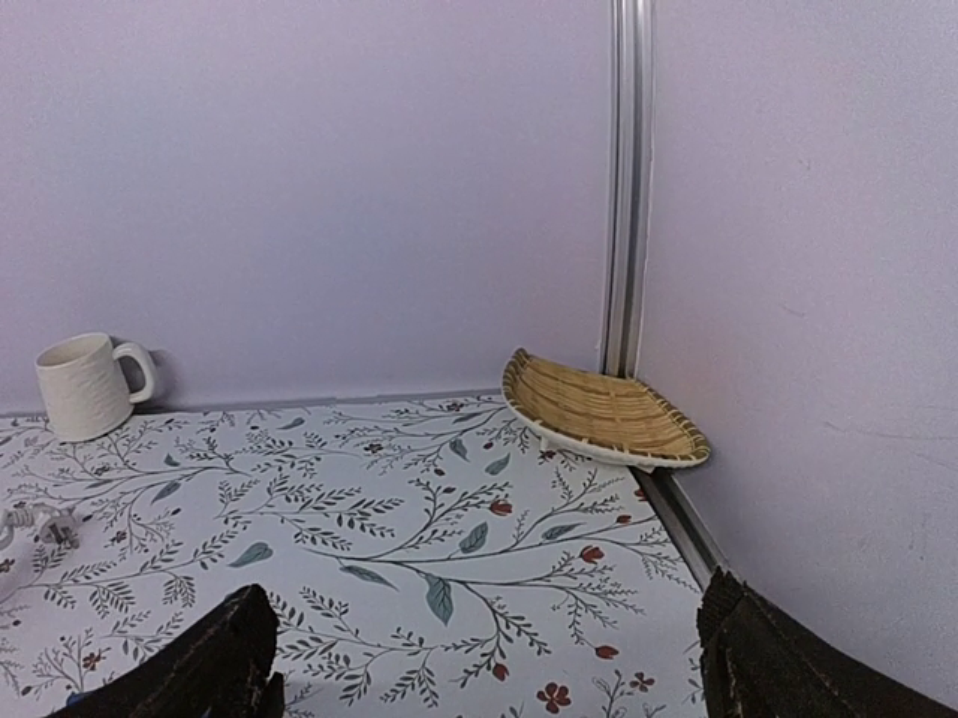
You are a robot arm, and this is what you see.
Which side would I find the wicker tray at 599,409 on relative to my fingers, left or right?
Right.

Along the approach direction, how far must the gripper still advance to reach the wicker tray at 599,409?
Roughly 334 millimetres.

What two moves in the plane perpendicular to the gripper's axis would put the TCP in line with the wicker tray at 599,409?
Right by 109 millimetres, then down by 153 millimetres.

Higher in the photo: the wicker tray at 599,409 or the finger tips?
The wicker tray at 599,409.

